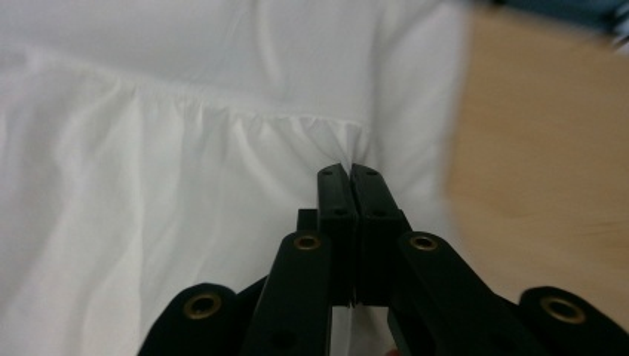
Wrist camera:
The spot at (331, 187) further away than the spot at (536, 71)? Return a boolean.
False
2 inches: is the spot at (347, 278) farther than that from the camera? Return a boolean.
True
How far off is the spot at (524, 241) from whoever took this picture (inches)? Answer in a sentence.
It's 6.0 inches away.
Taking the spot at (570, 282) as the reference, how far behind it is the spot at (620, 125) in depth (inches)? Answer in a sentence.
The spot at (620, 125) sits 1.9 inches further back.
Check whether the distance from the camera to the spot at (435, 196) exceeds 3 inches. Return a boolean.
True
